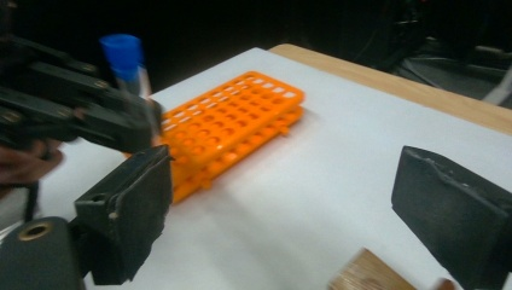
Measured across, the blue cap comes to 1.6 cm.
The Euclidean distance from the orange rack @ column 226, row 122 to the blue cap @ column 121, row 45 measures 21.9 cm.
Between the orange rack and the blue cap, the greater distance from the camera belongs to the orange rack.
